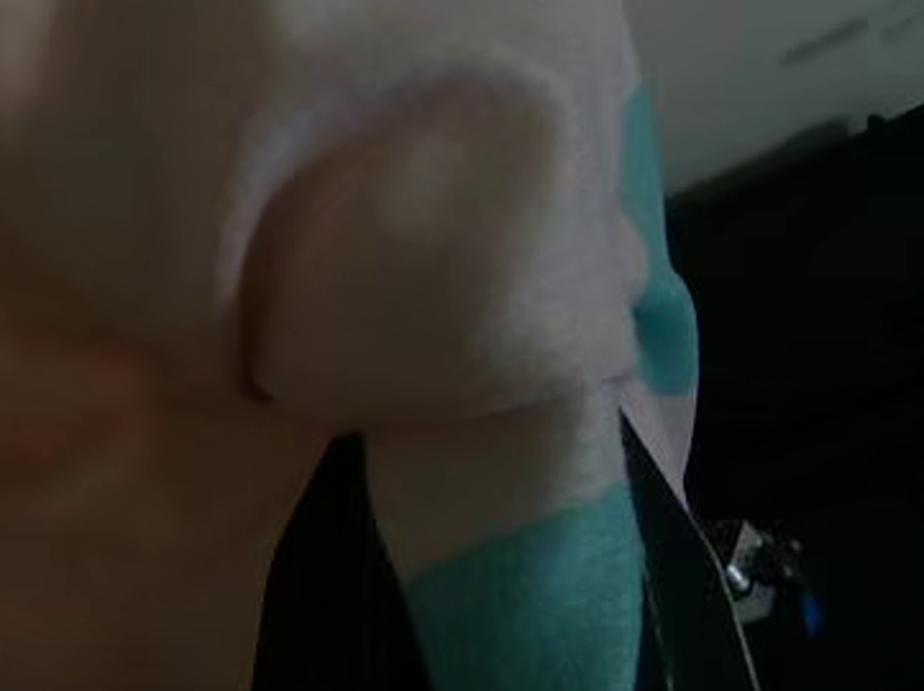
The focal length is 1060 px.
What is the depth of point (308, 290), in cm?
7.3
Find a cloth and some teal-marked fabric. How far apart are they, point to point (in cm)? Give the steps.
Cloth: pixel (101, 8), depth ≈ 7.2 cm
Teal-marked fabric: pixel (525, 618), depth ≈ 6.7 cm
Difference across the image ≈ 4.9 cm
Depth difference = 7.2 - 6.7 = 0.5 cm
Total distance = √(difference across the image² + depth difference²) = √(4.9² + 0.5²) = 4.9 cm
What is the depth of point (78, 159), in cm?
7.7
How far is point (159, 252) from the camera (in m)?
0.08
